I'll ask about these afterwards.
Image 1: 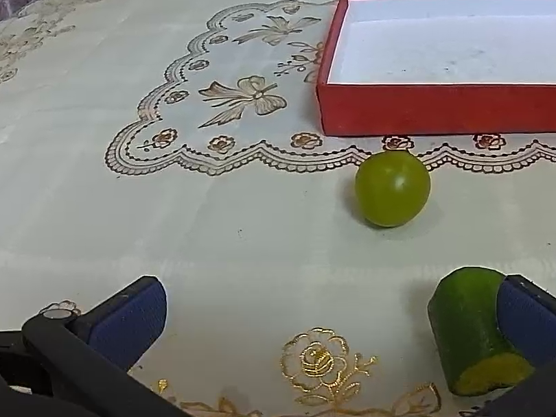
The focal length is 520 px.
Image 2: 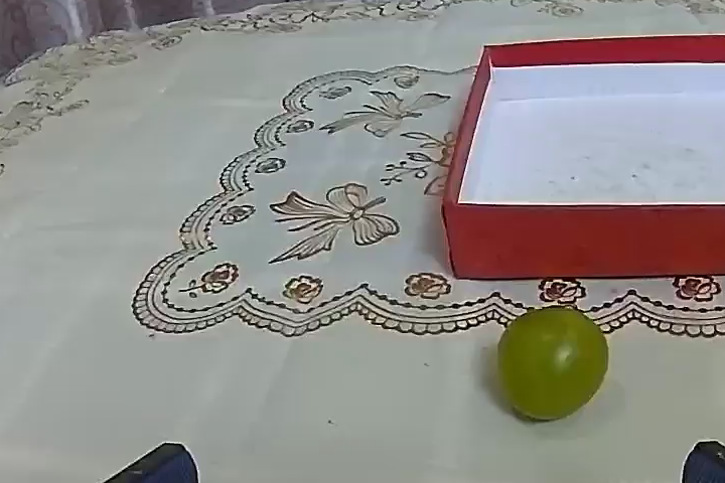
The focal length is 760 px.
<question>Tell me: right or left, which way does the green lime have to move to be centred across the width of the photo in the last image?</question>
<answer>Left.</answer>
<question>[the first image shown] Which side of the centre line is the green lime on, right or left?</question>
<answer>Right.</answer>
